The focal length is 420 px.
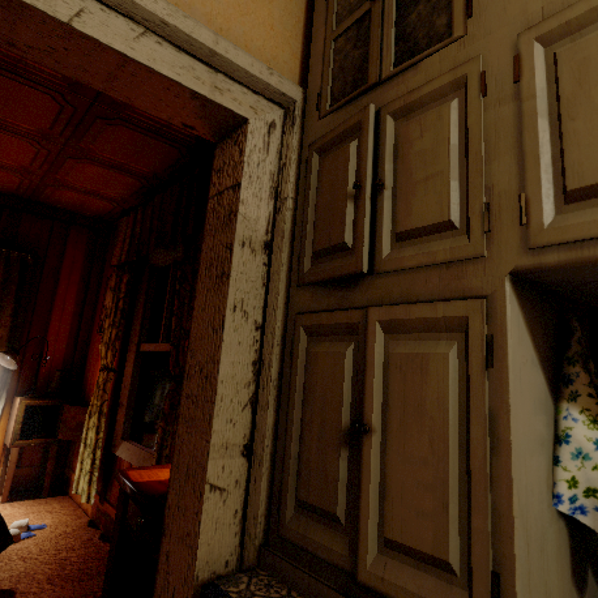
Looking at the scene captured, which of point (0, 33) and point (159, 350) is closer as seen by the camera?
point (0, 33)

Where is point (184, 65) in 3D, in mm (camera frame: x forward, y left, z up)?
(1207, 331, 684)

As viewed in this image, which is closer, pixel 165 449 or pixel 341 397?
pixel 341 397

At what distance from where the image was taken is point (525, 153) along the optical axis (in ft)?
2.55

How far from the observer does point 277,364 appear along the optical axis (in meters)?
1.29

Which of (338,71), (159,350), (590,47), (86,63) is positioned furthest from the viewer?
(159,350)

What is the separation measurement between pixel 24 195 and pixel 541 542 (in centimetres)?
520

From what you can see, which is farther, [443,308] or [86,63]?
[86,63]

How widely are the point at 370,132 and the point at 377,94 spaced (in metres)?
0.14

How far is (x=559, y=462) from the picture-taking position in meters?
0.82

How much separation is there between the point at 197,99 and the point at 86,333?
433cm

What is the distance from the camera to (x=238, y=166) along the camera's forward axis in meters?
1.34

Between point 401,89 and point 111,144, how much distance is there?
2.82m

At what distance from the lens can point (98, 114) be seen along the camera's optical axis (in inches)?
112

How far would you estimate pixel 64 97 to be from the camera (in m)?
2.68

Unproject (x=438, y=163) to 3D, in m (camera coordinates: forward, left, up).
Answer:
(0.93, -0.32, 0.32)

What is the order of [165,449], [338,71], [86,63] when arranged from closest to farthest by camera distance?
[86,63] < [338,71] < [165,449]

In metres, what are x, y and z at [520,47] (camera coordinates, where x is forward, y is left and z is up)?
(0.82, -0.47, 0.53)

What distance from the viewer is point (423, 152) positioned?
38.2 inches

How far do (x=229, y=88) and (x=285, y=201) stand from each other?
393 mm

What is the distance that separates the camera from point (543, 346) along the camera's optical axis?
86 cm

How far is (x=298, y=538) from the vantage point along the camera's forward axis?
3.59ft

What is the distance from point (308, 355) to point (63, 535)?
10.9ft
